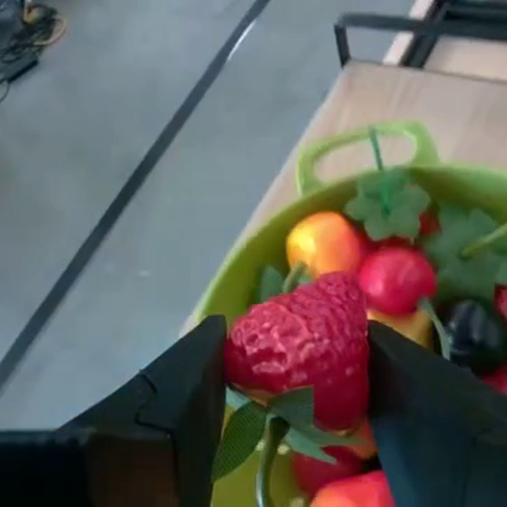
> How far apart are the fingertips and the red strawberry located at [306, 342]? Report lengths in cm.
2.0 cm
